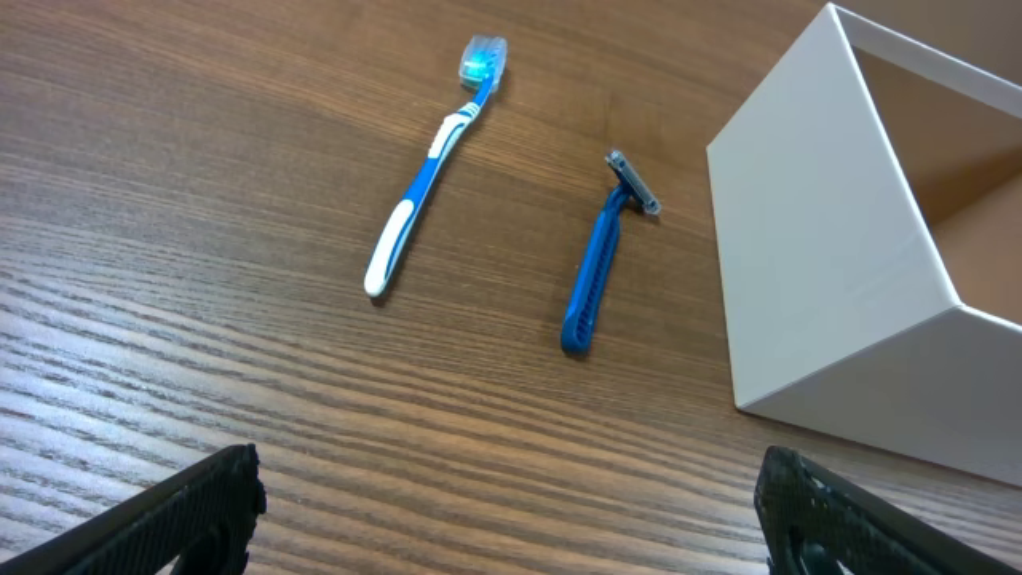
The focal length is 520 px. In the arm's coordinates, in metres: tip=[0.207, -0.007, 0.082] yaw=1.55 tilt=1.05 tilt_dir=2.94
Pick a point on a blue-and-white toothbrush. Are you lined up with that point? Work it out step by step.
Blue-and-white toothbrush: at (484, 56)
Spot straight below the gripper: (420, 536)
Gap right in the image ≈ 0.009 m
Gap up in the image ≈ 0.252 m
Image right, in the arm's axes = (cos(yaw), sin(yaw)) = (cos(1.55), sin(1.55)) = (0.021, 1.000)
Image up, in the arm's axes = (-sin(yaw), cos(yaw)) = (-1.000, 0.021)
Move = gap right * image right + gap up * image up = 0.009 * (0.021, 1.000) + 0.252 * (-1.000, 0.021) = (-0.252, 0.014) m
Target = tip + move = (0.207, -0.007) + (-0.252, 0.014) = (-0.045, 0.007) m
Length of the move = sqrt((-0.252)^2 + 0.014^2) = 0.252 m
Lined up (within 0.02 m)? 0.252 >= 0.02, so no
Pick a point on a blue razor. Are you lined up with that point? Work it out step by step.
Blue razor: at (583, 305)
Spot straight below the gripper: (420, 536)
Gap right in the image ≈ 0.061 m
Gap up in the image ≈ 0.095 m
Image right, in the arm's axes = (cos(yaw), sin(yaw)) = (cos(1.55), sin(1.55)) = (0.021, 1.000)
Image up, in the arm's axes = (-sin(yaw), cos(yaw)) = (-1.000, 0.021)
Move = gap right * image right + gap up * image up = 0.061 * (0.021, 1.000) + 0.095 * (-1.000, 0.021) = (-0.094, 0.063) m
Target = tip + move = (0.207, -0.007) + (-0.094, 0.063) = (0.113, 0.056) m
Length of the move = sqrt((-0.094)^2 + 0.063^2) = 0.113 m
Lined up (within 0.02 m)? 0.113 >= 0.02, so no
